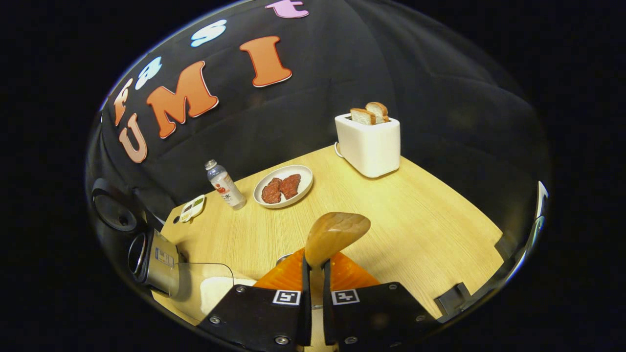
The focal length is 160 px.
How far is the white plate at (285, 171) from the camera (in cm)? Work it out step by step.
True size ≈ 20.7 cm
Edges: (254, 199), (312, 174)
Size in pixels = √((312 - 254)² + (199 - 174)²) = 63 px
Distance from the camera = focal length × true size / size in pixels = 160 × 20.7 / 63 = 52.6 cm
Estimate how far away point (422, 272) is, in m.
0.166
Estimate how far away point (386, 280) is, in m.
0.183
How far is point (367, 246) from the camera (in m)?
0.256
